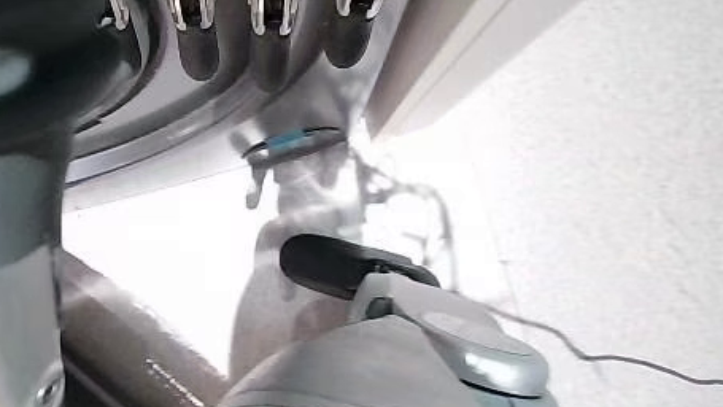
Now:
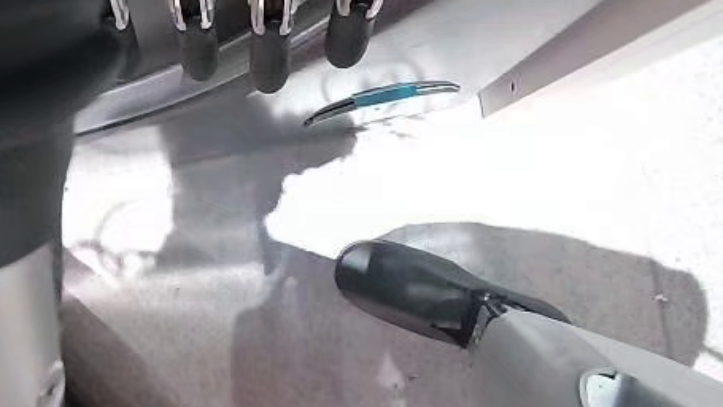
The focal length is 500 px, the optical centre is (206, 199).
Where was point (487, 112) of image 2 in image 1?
[371, 136]
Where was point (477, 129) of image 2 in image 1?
[368, 148]
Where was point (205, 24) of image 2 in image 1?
on the gripper
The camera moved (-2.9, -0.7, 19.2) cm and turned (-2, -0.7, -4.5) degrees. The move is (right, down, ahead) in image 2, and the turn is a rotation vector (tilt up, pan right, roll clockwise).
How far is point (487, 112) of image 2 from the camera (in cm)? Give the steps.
Same point in image 1: (371, 136)
Lens distortion: small
With the camera's turn undone = (371, 136) rotated by (2, 0.7, 4.5) degrees = (384, 131)
Shift in x = 384 - 487 = -103 px
Pixels from centre = 384 - 206 = 178 px
Depth = (focal length * move right - pixels from centre * move ahead) / shift = (500 * (-2.9) - 178 * 19.2) / (-103) = (-1450 - 3417.6) / (-103) = -4867.6 / (-103) = 47.3 cm
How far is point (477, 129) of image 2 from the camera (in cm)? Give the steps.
Same point in image 1: (368, 148)
Lens distortion: small
With the camera's turn undone = (368, 148) rotated by (2, 0.7, 4.5) degrees = (380, 143)
Shift in x = 380 - 477 = -97 px
Pixels from centre = 380 - 206 = 174 px
Depth = (focal length * move right - pixels from centre * move ahead) / shift = (500 * (-2.9) - 174 * 19.2) / (-97) = (-1450 - 3340.8) / (-97) = -4790.8 / (-97) = 49.4 cm
